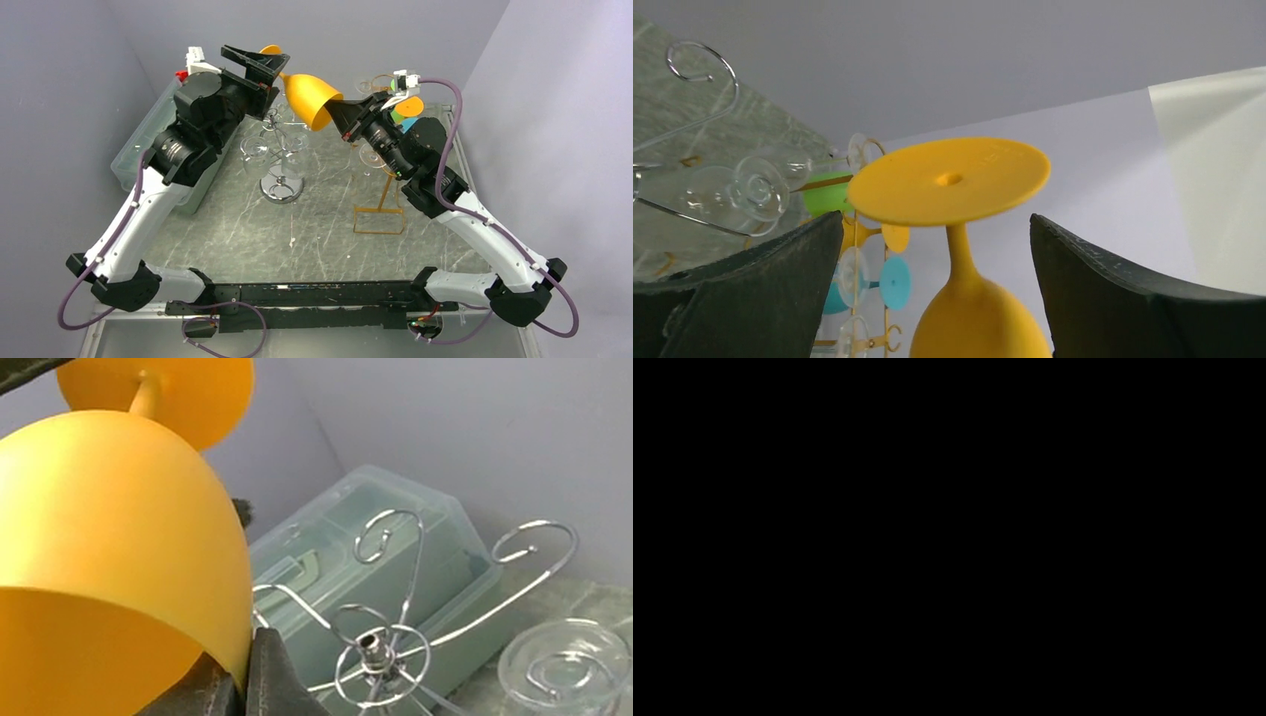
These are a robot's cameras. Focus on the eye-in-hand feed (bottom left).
sensor-to-bowl at [60, 548] distance (centimeters): 10.3
Distance (the bowl at [60, 548], the surface at [629, 434]) (centimeters): 64.8
estimated depth of the surface at [498, 688] (centimeters): 72.7
additional distance the surface at [324, 634] beyond the surface at [136, 485] (centimeters): 51.4
the surface at [629, 434] depth estimate (centimeters): 64.7
distance from camera to the surface at [599, 454] (centimeters): 68.4
